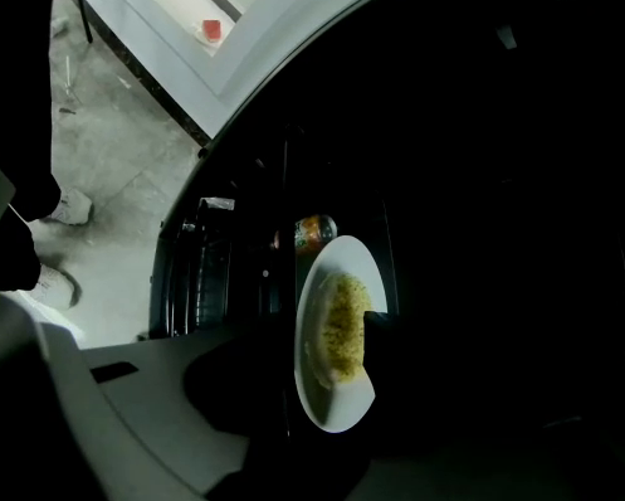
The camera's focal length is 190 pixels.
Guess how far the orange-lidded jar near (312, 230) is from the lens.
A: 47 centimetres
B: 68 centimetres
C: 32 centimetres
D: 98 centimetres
C: 32 centimetres
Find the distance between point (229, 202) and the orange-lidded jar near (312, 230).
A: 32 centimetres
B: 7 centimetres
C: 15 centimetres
C: 15 centimetres
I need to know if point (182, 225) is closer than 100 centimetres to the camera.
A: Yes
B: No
A: Yes
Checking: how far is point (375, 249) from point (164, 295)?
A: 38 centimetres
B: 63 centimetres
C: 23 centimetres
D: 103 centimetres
B: 63 centimetres
